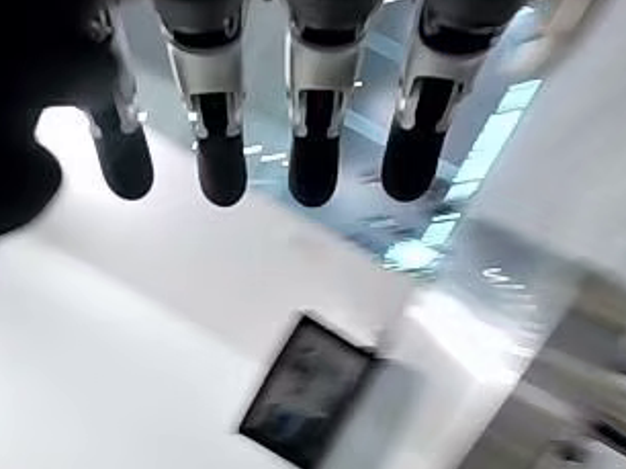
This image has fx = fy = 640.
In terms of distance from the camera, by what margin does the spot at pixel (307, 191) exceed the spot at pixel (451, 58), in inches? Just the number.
2.3
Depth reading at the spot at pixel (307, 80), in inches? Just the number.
6.5
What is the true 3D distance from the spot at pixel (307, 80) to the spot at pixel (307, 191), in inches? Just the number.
1.6
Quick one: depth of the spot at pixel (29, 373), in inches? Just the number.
65.6
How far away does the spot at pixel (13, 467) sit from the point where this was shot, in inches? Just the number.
58.6
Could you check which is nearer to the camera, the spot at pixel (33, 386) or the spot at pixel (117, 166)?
spot at pixel (117, 166)
